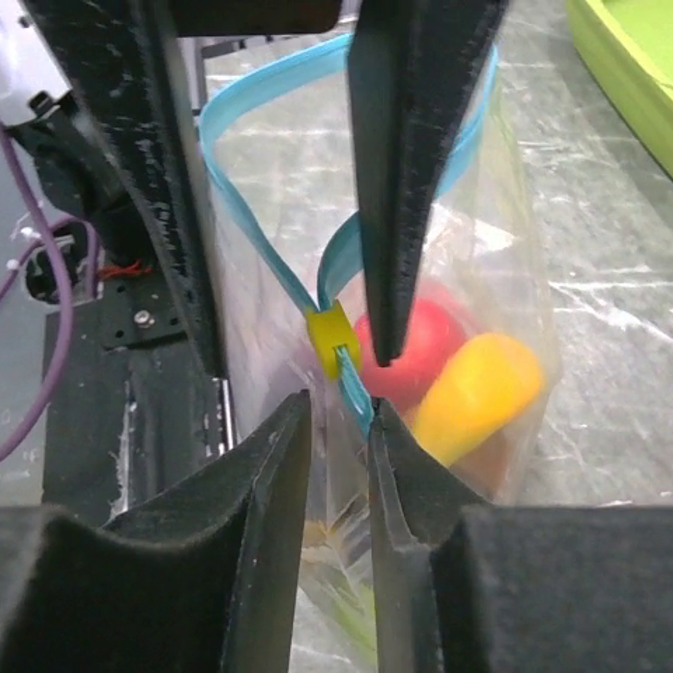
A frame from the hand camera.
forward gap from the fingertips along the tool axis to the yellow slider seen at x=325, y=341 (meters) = 0.017
